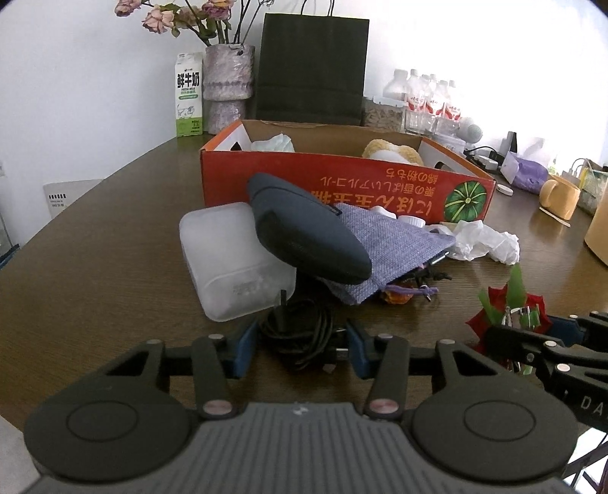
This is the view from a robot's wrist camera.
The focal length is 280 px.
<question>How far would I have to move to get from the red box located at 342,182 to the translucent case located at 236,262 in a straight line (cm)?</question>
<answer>14.9cm</answer>
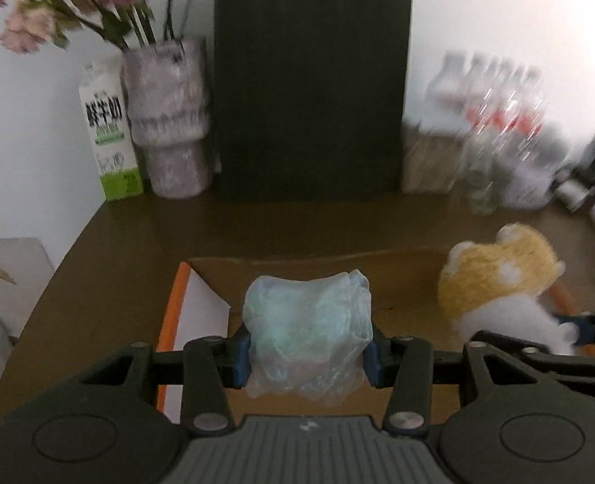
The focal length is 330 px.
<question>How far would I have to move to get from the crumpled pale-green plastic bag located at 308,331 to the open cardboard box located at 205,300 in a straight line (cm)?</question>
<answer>18.8cm</answer>
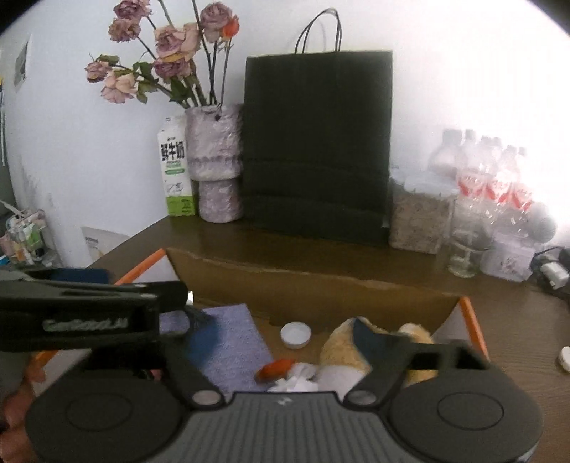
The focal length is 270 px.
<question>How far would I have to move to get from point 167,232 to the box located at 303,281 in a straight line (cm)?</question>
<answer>37.7cm</answer>
